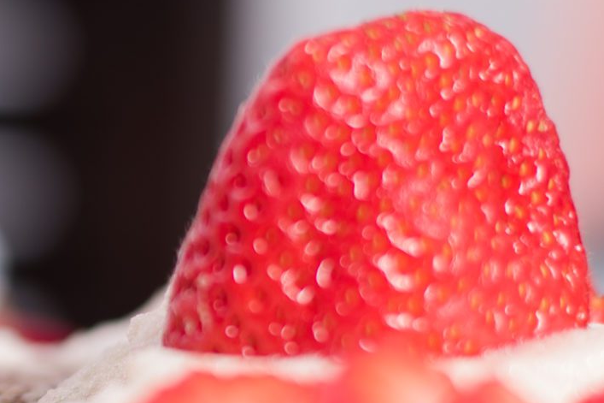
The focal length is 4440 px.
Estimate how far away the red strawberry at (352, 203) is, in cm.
37.4
